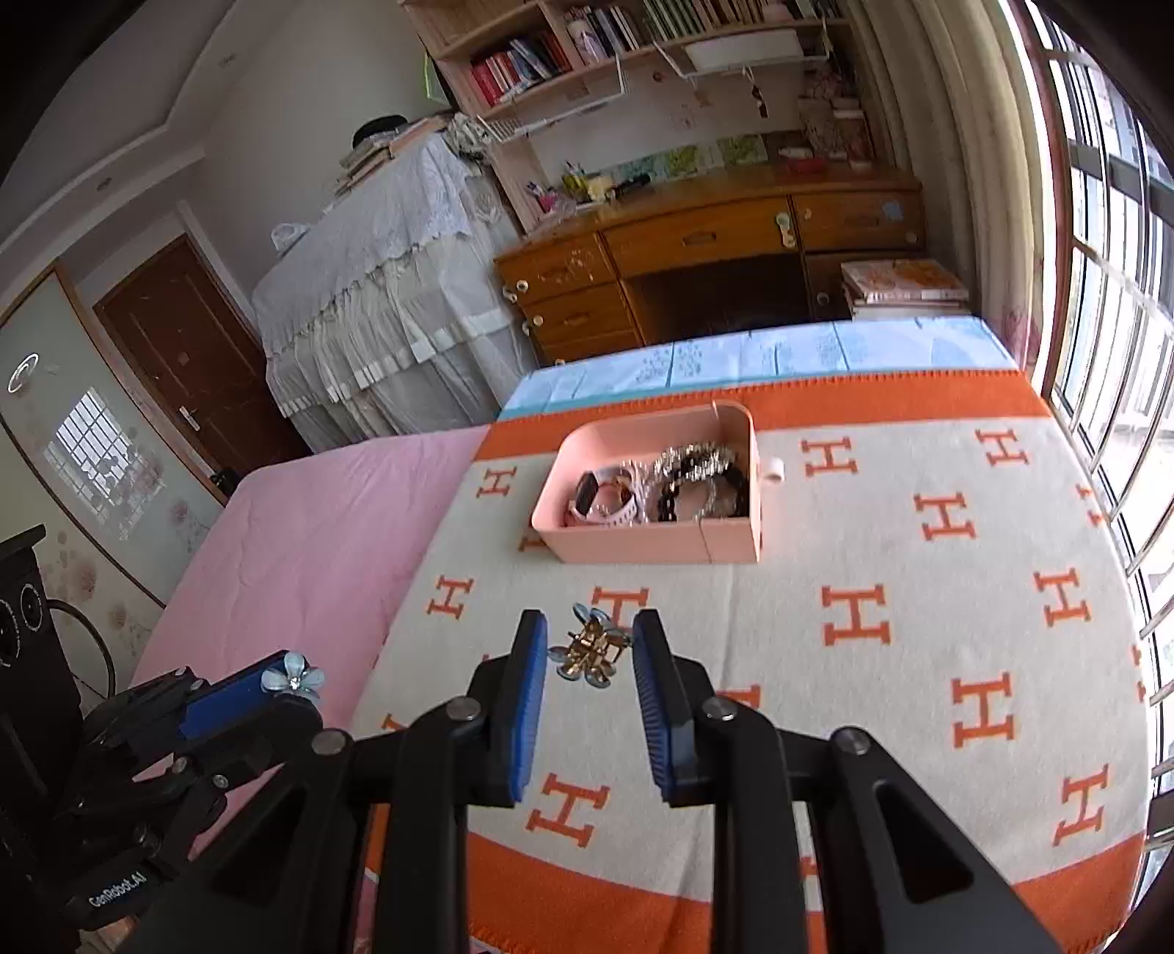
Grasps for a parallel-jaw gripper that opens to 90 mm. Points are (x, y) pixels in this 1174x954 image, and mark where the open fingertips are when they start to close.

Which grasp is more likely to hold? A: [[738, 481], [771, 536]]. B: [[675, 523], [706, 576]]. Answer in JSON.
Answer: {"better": "B", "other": "slips"}

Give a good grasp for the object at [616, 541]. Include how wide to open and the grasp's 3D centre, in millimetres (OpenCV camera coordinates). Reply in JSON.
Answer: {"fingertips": [[735, 509], [779, 503]], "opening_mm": 34, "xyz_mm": [126, 0, 319]}

